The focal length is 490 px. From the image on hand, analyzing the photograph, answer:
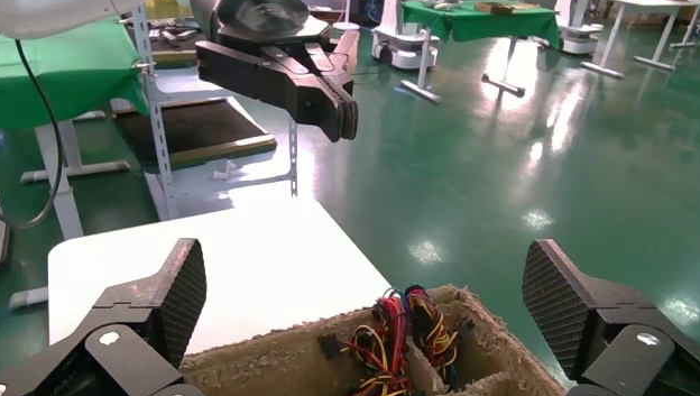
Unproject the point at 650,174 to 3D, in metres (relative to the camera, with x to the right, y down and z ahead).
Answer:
(1.825, -0.141, 3.042)

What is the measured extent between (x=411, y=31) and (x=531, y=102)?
1.198 meters

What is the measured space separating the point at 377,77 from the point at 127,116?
259.5 centimetres

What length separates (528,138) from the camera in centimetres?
335.6

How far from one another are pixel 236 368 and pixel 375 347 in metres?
0.128

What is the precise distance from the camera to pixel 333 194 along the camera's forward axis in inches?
102.25

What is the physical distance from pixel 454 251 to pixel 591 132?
6.394 ft

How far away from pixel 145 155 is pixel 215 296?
1.106 meters

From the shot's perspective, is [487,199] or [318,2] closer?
[487,199]

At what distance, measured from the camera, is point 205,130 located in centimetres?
202.0

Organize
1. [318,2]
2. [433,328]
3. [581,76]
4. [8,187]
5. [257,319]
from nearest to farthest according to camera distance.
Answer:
[433,328] → [257,319] → [8,187] → [581,76] → [318,2]

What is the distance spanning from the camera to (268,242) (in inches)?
40.48

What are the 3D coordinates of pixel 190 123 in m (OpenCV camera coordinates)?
(-0.683, -0.314, 2.075)

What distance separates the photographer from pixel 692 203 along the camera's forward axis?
2767 mm

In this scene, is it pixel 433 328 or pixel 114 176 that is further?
pixel 114 176

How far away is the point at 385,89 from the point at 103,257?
3.360 m

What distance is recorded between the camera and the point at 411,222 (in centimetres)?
239.5

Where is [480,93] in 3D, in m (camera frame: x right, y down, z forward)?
(1.061, -0.848, 4.082)

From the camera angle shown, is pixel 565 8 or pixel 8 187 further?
pixel 565 8

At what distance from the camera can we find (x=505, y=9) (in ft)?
11.765

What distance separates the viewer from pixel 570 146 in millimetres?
3289

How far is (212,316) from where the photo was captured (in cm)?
83.8

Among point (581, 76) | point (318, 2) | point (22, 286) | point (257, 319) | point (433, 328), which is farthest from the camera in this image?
point (318, 2)
